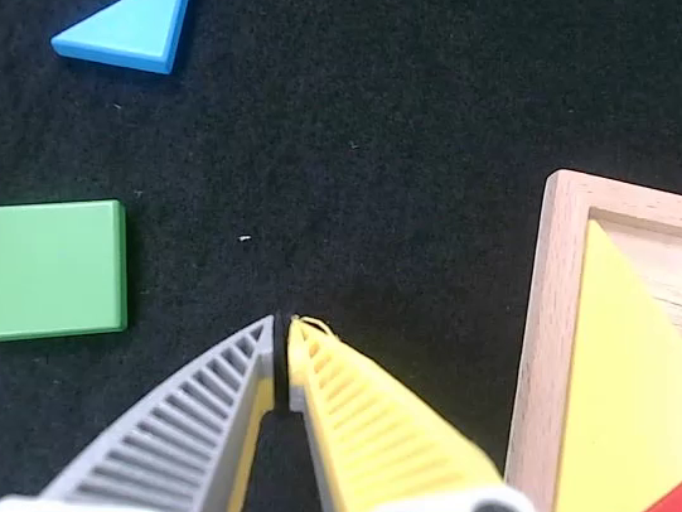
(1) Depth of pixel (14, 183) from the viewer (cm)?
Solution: 16.0 centimetres or so.
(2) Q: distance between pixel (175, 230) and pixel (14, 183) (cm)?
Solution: I get 4.8 centimetres.
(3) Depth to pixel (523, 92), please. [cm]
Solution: 18.3 centimetres, roughly.
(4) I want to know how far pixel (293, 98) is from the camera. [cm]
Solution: I'd estimate 17.4 centimetres.
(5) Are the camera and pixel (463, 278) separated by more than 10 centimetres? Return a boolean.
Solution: True
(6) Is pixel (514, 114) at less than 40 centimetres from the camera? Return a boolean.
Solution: True
